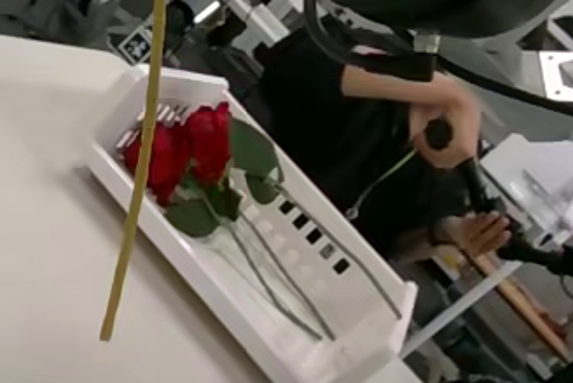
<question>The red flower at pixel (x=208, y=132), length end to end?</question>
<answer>8 cm</answer>
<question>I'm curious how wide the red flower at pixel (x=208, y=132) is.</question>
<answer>4 cm</answer>
